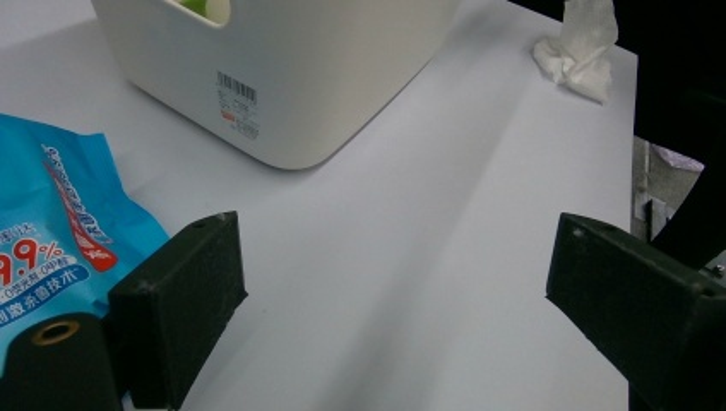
Input: how far the tissue at <581, 52> from the bin at <300, 77>
Output: 14.0 inches
Input: Give me the direct distance from point <499, 271> to the wipes pack at <52, 223>.
Output: 8.4 inches
Input: Work out how far the tissue at <581, 52> is from the camera's viewpoint.
Output: 15.4 inches
